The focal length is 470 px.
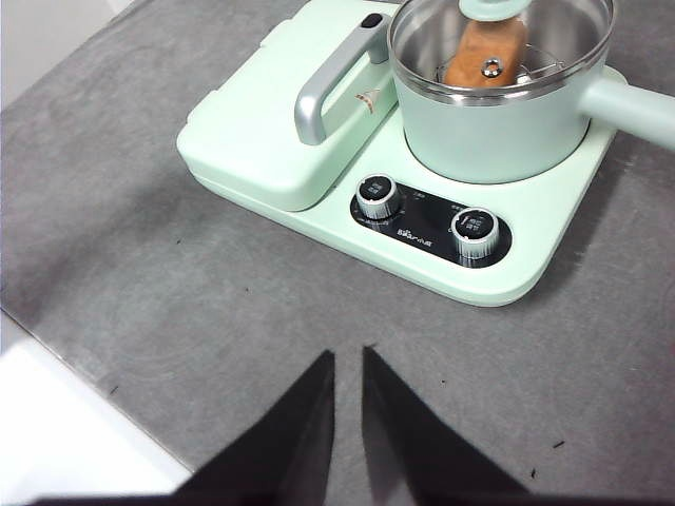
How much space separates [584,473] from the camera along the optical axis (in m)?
0.31

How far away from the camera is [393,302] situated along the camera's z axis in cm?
40.5

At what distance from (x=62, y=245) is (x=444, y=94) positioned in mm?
457

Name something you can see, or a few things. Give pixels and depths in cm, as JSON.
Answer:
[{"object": "orange-brown potato", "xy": [484, 51], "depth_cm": 34.8}]

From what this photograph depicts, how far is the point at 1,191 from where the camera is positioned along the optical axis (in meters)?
0.63

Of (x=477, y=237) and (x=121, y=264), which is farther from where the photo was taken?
(x=121, y=264)

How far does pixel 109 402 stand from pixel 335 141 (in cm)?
30.2

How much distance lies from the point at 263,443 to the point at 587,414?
0.31m

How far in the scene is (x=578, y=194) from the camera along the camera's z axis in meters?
0.36

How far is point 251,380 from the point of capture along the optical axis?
1.301 feet

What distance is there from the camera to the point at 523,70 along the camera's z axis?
378mm

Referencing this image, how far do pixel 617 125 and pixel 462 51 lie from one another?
4.74 inches

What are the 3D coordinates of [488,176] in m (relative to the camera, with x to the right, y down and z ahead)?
(0.112, -0.059, 0.373)

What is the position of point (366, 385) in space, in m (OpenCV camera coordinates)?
(0.005, 0.030, 0.107)

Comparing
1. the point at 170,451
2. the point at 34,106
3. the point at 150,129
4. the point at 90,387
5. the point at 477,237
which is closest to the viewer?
the point at 477,237

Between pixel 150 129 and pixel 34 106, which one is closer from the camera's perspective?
pixel 150 129

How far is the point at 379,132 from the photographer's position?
1.442 feet

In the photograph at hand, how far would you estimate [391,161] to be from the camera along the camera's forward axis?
417mm
